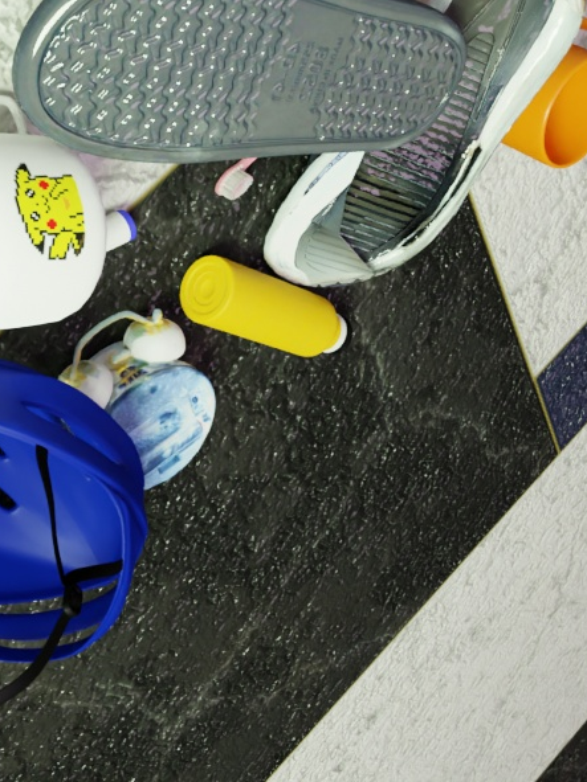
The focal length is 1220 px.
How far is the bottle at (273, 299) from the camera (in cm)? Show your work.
Opposite edges: (180, 281), (345, 340)
Actual span ≈ 11.5 cm
Apparent span = √((345 - 180)² + (340 - 281)²) = 175 px
Distance from the camera = focal length × actual span / apparent span = 1220 × 11.5 / 175 = 80.2 cm
